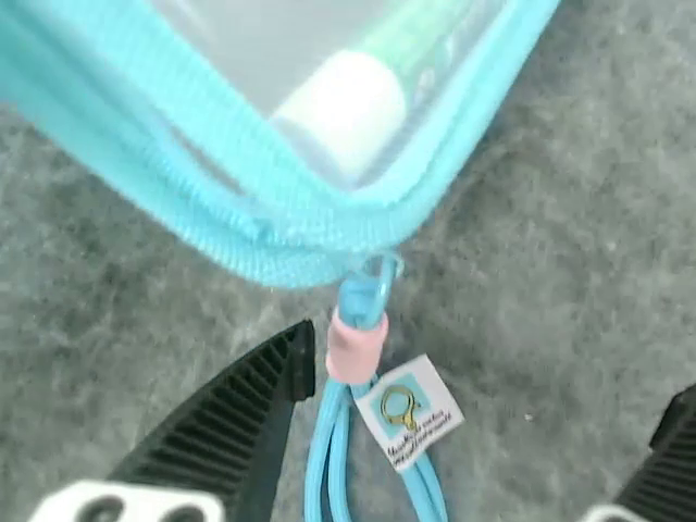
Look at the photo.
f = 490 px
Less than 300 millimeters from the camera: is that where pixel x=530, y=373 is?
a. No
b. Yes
b. Yes
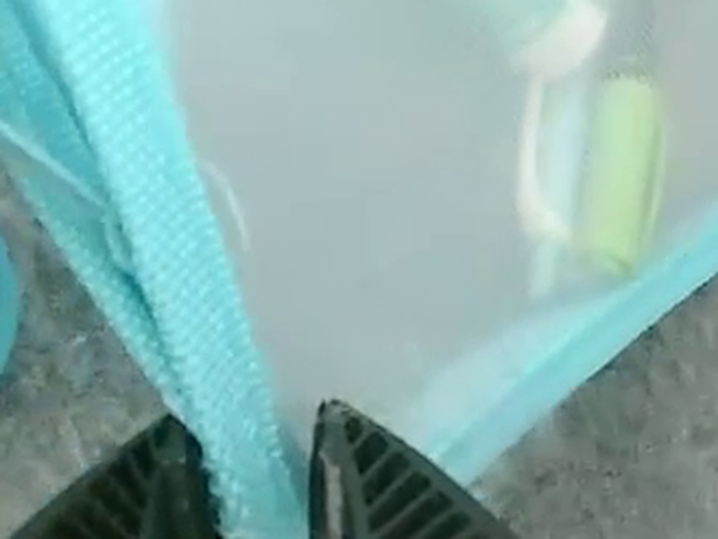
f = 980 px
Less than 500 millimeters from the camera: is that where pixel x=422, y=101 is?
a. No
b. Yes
b. Yes
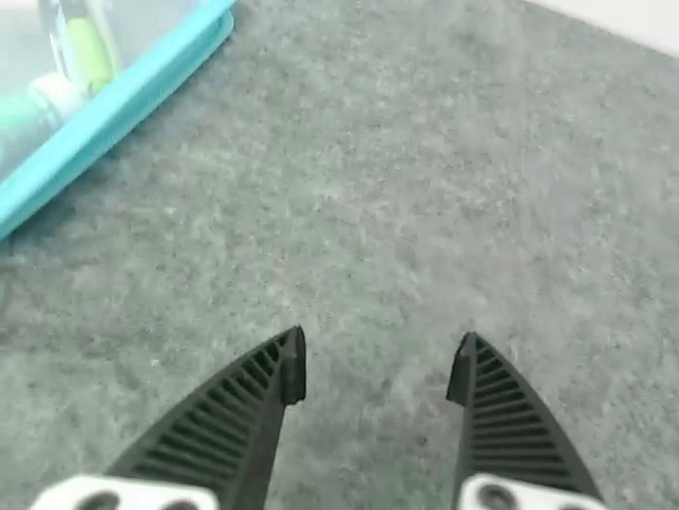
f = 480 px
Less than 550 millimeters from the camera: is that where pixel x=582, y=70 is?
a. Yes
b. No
a. Yes
